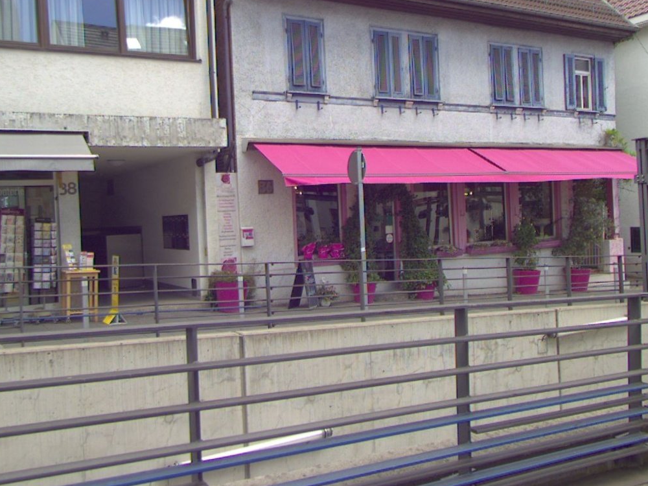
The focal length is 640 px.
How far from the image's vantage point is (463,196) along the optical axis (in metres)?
18.7

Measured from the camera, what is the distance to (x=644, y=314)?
8001 millimetres

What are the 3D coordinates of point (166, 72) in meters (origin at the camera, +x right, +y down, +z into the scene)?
(-3.03, -3.16, 11.97)

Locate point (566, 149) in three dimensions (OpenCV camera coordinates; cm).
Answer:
(654, -245, 1776)

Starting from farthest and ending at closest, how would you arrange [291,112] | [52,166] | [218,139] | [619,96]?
[619,96] > [291,112] > [218,139] > [52,166]

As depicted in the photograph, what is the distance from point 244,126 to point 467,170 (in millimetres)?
5115

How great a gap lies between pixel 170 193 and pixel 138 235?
2.64 meters

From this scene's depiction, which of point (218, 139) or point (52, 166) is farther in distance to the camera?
point (218, 139)

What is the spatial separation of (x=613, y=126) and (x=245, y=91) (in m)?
15.3

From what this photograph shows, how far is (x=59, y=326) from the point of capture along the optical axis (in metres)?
9.83

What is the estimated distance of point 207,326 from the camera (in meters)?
9.99

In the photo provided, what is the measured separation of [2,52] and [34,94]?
2.76 ft

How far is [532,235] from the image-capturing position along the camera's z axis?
16716 millimetres

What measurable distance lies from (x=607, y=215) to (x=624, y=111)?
4794 mm

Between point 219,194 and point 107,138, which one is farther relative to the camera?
point 219,194

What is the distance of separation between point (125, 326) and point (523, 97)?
1245cm

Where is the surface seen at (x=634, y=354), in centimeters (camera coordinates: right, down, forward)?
(362, 125, 785)

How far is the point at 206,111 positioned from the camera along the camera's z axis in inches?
488

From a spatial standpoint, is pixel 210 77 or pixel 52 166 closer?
pixel 52 166

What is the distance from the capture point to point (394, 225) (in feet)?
49.8

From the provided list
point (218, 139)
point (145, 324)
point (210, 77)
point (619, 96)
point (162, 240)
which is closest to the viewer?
point (145, 324)

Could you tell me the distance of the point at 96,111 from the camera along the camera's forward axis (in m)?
10.9

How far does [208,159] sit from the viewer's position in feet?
41.1
